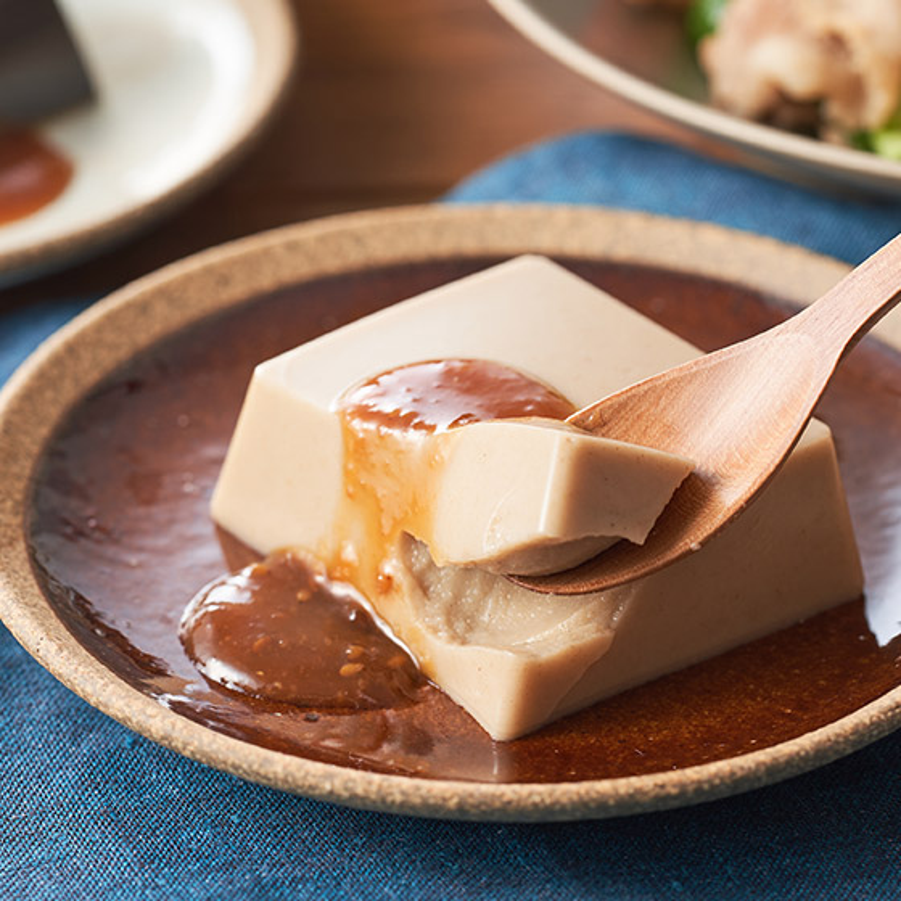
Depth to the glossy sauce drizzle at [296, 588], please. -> Approximately 31.4 cm.
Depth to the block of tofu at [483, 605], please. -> Approximately 29.9 cm.
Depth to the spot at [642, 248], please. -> Approximately 37.8 cm.
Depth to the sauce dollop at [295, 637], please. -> Approximately 30.3 cm.
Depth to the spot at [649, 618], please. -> Approximately 29.5 cm.
